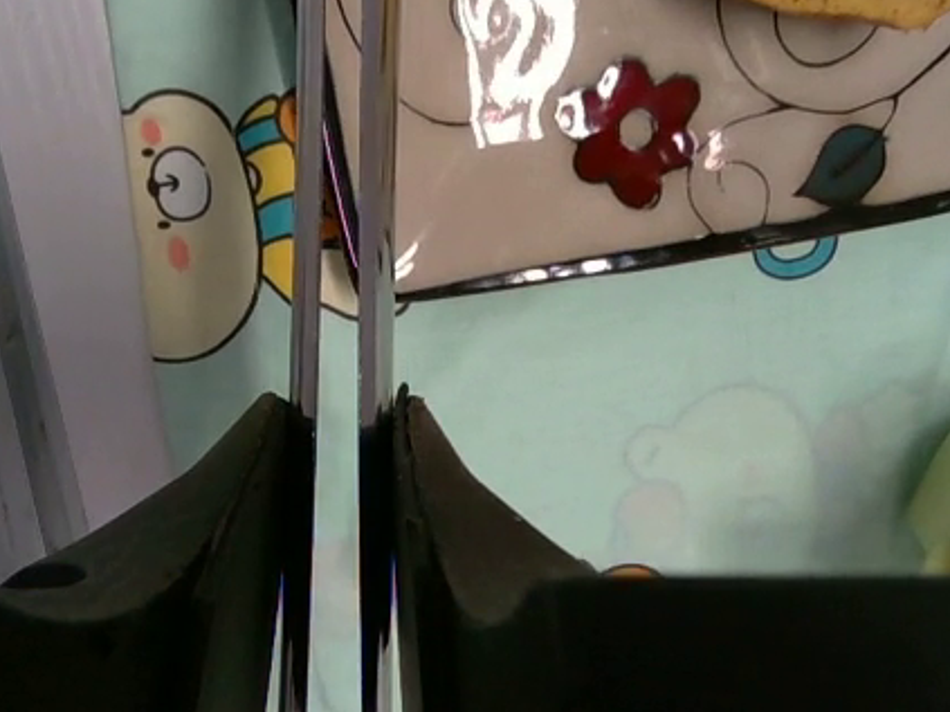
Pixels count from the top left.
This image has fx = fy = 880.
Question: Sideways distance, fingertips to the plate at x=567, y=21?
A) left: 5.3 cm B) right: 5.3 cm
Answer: B

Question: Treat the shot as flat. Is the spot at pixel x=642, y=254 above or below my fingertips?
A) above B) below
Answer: A

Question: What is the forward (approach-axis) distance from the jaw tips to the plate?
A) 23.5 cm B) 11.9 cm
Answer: B

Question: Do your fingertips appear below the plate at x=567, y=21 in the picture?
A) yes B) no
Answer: A

